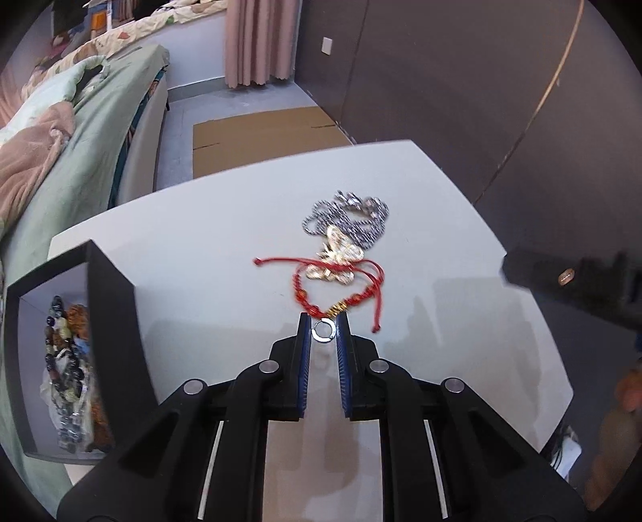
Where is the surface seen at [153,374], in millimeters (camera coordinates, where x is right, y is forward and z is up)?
(-105, 116, -73)

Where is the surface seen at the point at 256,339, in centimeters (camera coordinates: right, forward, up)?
(-4.0, 14.1, -5.0)

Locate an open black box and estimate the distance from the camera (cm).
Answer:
(116, 321), 9.9 cm

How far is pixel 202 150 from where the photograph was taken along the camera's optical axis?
90.0cm

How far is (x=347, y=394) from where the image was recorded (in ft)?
0.222

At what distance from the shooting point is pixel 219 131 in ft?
3.238

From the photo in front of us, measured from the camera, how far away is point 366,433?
119 mm

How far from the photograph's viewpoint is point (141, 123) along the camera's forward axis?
0.563 metres

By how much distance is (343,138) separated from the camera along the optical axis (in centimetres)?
104.1

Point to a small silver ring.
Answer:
(324, 332)

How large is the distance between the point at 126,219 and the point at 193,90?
1.573 meters

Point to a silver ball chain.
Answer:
(348, 217)

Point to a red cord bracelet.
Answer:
[341, 293]

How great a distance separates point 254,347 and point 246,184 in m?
0.138

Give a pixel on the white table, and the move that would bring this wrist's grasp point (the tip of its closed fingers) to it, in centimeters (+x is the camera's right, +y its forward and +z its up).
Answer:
(209, 281), offset (-7.6, 2.5, 1.9)

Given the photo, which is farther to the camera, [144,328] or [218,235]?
[218,235]

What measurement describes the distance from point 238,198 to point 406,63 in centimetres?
77.0

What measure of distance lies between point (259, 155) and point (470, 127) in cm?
76.4

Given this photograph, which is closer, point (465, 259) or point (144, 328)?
point (144, 328)

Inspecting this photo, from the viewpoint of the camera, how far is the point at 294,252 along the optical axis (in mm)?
176

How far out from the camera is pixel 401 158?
0.251 metres

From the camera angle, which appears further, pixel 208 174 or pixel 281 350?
pixel 208 174
